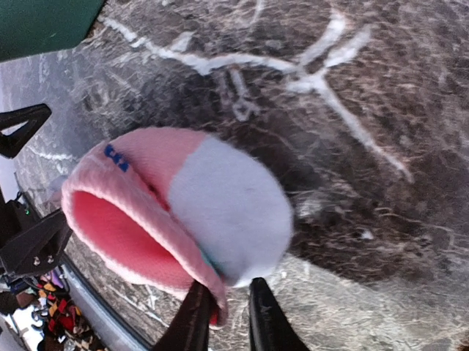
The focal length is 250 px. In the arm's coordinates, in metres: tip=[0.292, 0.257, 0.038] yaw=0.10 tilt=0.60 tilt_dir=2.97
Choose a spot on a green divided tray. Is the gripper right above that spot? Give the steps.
Green divided tray: at (34, 25)
Where the gripper would land: (259, 268)
Error right in the image ≈ -0.110 m
Error up in the image ≈ 0.131 m
Image right, in the arm's axes = (cos(yaw), sin(yaw)) = (cos(0.10), sin(0.10)) = (0.995, 0.100)
Image up, in the arm's axes = (-sin(yaw), cos(yaw)) = (-0.100, 0.995)
Move = error right × image right + error up × image up = -0.110 × (0.995, 0.100) + 0.131 × (-0.100, 0.995) = (-0.123, 0.119) m
Goal = tip + move = (0.292, 0.257) + (-0.123, 0.119) = (0.169, 0.376) m
Length of the move = √((-0.123)² + 0.119²) = 0.171 m
Lined up (within 0.02 m)? 0.171 ≥ 0.02, so no
